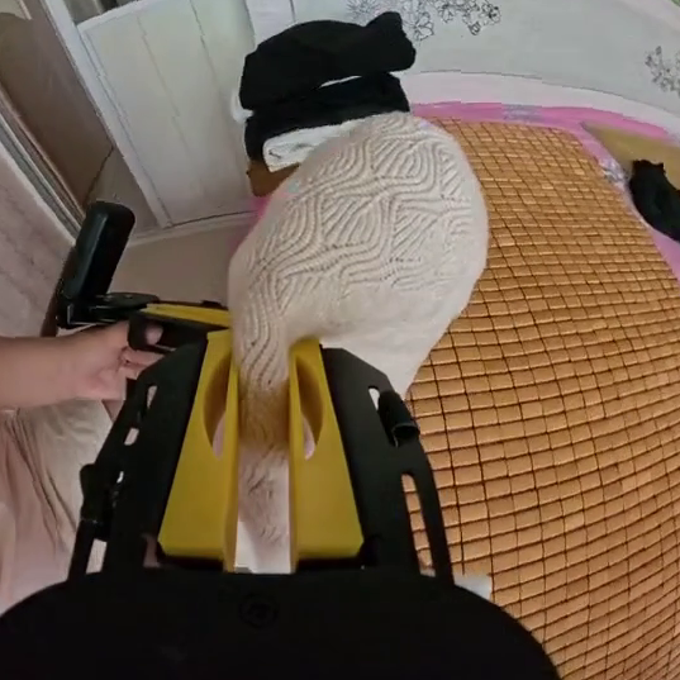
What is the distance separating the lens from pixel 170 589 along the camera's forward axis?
4.3 centimetres

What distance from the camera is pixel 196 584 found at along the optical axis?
0.147ft

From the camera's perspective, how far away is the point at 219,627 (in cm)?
4.0

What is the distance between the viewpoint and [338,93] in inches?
19.87

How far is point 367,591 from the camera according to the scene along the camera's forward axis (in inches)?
1.93

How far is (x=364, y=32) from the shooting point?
0.460 meters
